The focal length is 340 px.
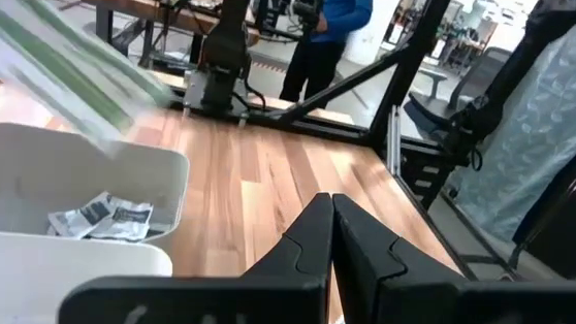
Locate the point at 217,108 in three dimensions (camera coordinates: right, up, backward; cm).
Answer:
(-13.5, 10.3, -64.9)

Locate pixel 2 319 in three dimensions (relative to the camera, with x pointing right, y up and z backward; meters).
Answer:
(-0.211, -0.117, -0.259)

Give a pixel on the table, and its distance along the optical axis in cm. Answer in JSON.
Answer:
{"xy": [272, 174], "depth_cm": 54.8}

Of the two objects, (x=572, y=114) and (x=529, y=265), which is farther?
(x=529, y=265)

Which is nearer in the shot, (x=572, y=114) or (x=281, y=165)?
(x=281, y=165)

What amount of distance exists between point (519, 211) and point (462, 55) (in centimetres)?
231.6

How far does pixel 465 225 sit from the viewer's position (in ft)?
7.732

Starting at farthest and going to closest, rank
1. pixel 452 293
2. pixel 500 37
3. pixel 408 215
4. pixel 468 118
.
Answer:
pixel 500 37 → pixel 468 118 → pixel 408 215 → pixel 452 293

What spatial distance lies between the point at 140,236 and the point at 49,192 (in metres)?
0.121

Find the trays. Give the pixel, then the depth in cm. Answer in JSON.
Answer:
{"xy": [168, 195], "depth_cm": 39.1}

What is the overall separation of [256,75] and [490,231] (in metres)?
2.489

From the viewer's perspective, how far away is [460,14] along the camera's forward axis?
378.9 centimetres

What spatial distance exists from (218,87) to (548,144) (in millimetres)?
2172

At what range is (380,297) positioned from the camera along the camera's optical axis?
6.1 cm

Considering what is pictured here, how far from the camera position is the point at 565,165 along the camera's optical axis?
188.9 cm

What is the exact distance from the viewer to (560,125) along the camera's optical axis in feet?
6.141

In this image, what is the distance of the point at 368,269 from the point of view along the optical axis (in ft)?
0.216

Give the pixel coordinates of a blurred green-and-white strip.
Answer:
(66, 62)

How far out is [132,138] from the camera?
0.523 meters

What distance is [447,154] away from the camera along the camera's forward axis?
80.4 cm
